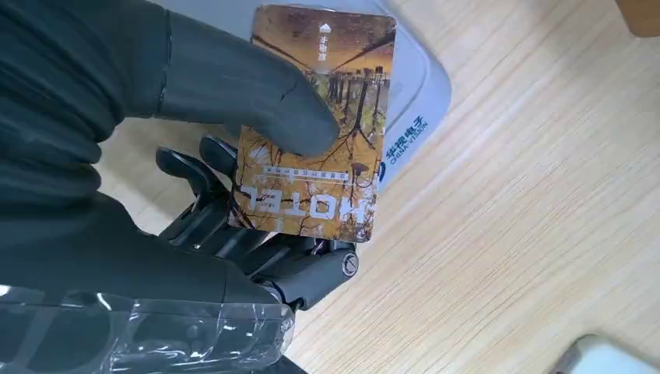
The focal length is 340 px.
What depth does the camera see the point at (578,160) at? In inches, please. 7.6
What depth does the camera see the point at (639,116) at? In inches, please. 7.5
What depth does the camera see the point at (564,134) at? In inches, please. 7.4
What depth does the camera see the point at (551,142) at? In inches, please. 7.4
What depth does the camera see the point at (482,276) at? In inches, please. 8.2
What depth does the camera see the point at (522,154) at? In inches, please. 7.4
